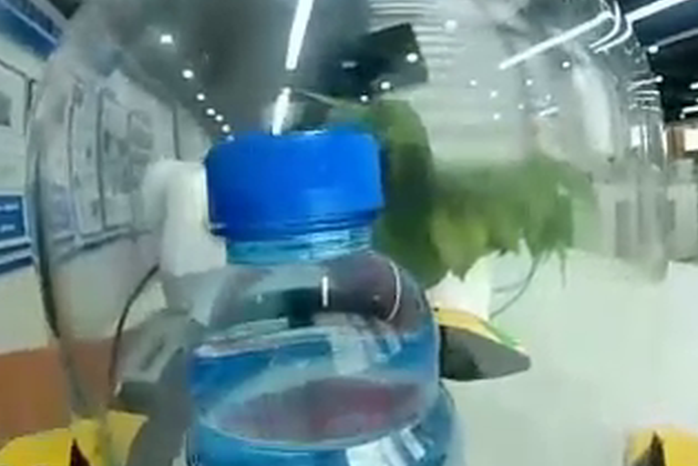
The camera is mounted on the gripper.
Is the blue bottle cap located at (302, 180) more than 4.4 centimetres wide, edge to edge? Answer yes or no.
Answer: no
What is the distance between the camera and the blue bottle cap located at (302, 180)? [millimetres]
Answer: 91 millimetres
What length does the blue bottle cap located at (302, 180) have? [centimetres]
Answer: 3.6 centimetres
